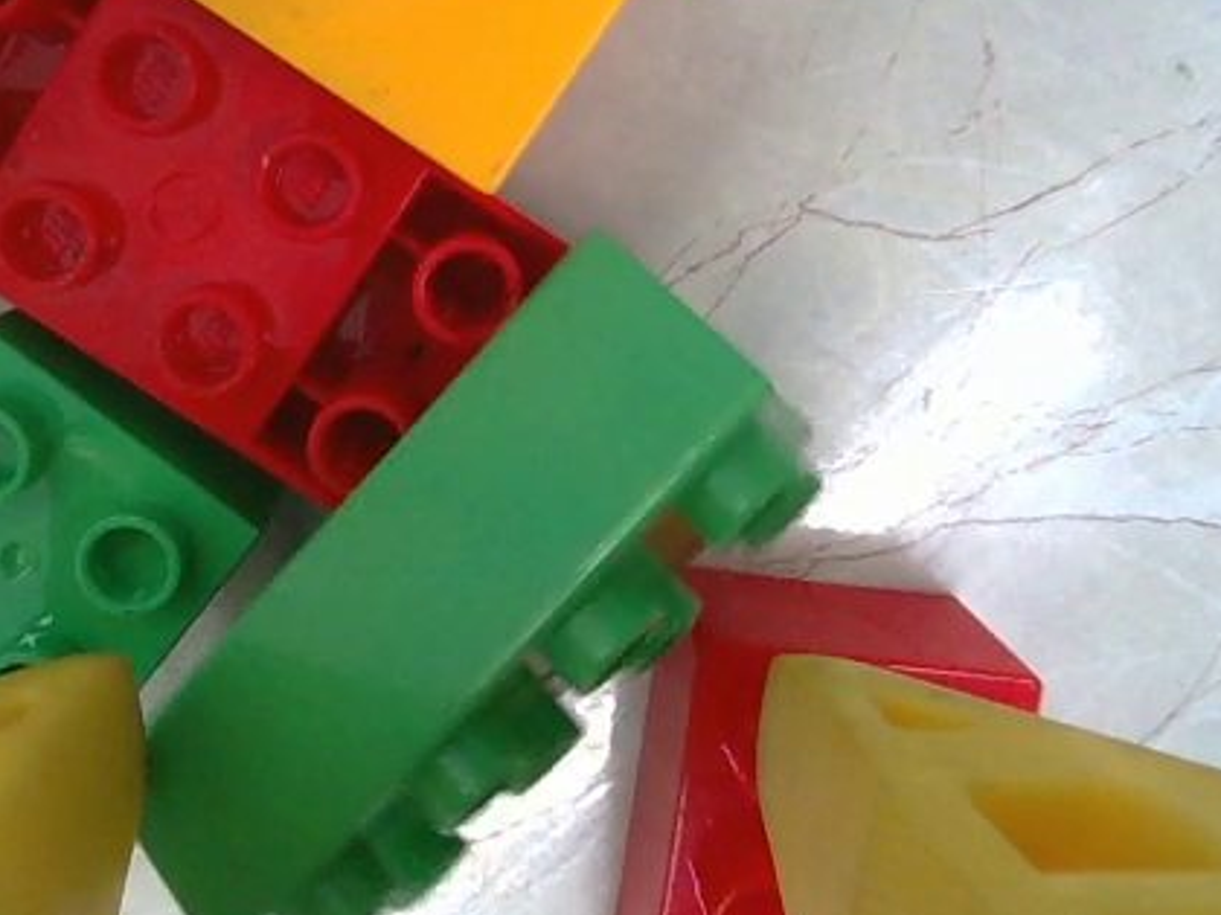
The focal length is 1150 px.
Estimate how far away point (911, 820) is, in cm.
6.5
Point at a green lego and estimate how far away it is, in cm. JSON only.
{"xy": [364, 707], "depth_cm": 8.8}
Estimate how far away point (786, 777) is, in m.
0.086
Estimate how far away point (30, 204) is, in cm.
9.8
